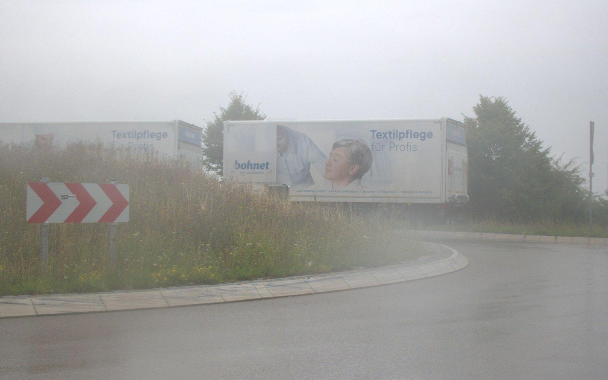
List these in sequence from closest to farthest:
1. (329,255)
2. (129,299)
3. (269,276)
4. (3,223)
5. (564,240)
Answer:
(129,299), (3,223), (269,276), (329,255), (564,240)

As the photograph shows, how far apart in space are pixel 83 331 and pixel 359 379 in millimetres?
4339

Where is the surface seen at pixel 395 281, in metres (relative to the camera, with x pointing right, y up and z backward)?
(1.32, -1.34, -15.24)

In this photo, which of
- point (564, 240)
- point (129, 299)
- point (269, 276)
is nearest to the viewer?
point (129, 299)

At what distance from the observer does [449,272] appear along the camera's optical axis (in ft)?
55.8

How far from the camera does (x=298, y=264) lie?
15.1 m

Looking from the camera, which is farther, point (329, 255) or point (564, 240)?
point (564, 240)

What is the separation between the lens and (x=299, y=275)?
48.9 feet

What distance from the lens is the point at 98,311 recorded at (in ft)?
38.2

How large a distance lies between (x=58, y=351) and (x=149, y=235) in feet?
15.8

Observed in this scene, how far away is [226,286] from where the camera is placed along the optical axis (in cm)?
1381

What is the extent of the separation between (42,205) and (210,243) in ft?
11.3

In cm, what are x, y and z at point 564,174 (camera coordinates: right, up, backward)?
(1109, 51, -4584)

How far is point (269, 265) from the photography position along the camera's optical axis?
48.4 ft

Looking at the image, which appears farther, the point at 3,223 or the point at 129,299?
the point at 3,223

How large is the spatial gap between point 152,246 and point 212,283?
1078 millimetres

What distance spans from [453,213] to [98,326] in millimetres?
21951

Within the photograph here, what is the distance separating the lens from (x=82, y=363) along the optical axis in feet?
28.4

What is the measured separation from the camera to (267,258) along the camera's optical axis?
14.3m

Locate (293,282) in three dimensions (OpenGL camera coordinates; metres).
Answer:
(-0.12, -1.24, -13.99)

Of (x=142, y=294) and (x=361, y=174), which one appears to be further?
(x=361, y=174)

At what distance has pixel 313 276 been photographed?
14.9 m

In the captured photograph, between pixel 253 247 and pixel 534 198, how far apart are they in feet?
93.9
